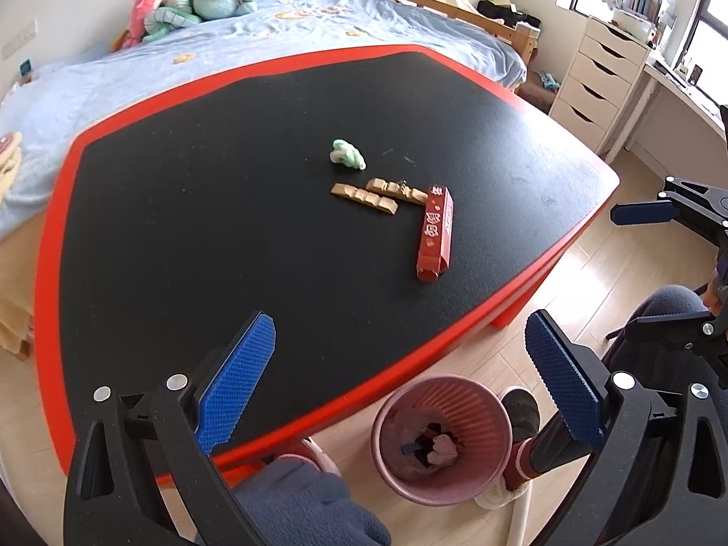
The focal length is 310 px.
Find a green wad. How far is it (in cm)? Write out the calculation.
Pixel: (347, 154)
Edge pixels: (332, 149), (364, 160)
Size in the image = sqrt((364 - 332)^2 + (160 - 149)^2) = 34 px
Physical size ≈ 3.2 cm
Distance from the camera = focal length * physical size / size in the image = 310 * 3.2 / 34 = 29.2 cm
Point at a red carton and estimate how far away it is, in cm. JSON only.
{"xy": [435, 233], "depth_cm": 23.9}
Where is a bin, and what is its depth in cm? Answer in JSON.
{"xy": [441, 440], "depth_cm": 48.0}
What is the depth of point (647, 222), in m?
0.183
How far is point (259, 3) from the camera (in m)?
1.057
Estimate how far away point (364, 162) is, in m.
0.295
